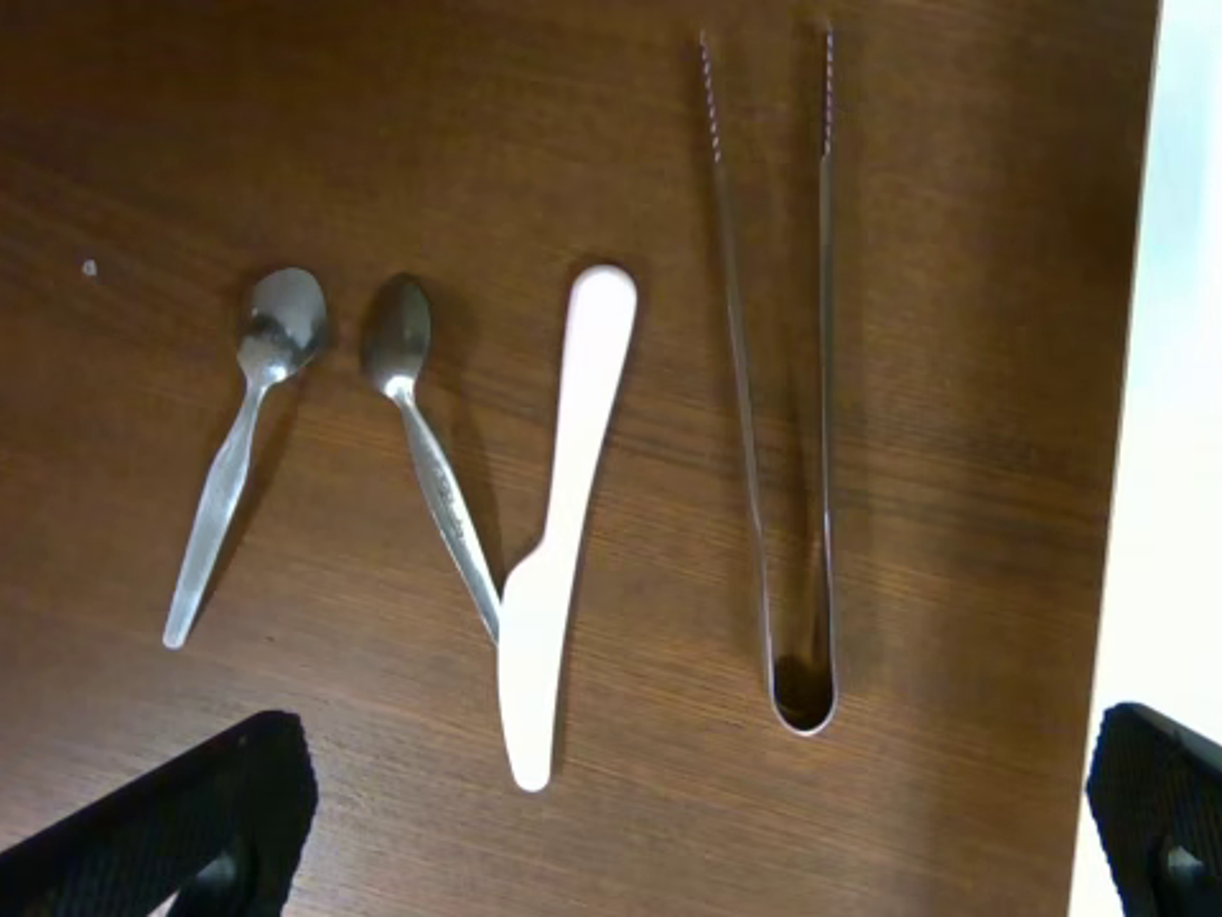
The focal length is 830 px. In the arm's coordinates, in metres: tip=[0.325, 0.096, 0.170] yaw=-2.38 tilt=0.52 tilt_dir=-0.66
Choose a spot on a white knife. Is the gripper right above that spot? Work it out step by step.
White knife: pixel (538, 587)
Where the gripper would land: (750, 594)
Gap right in the picture ≈ -0.071 m
Gap up in the picture ≈ 0.002 m
Picture right, in the arm's axes = (cos(yaw), sin(yaw)) = (cos(-2.38), sin(-2.38)) = (-0.724, -0.690)
Picture up, in the arm's axes = (-sin(yaw), cos(yaw)) = (0.690, -0.724)
Move = gap right · picture right + gap up · picture up = -0.071 · (-0.724, -0.690) + 0.002 · (0.690, -0.724) = (0.053, 0.048) m
Target = tip + move = (0.325, 0.096) + (0.053, 0.048) = (0.378, 0.144) m
Length of the move = √(0.053² + 0.048²) = 0.072 m
Lined up (within 0.02 m)? 0.072 ≥ 0.02, so no
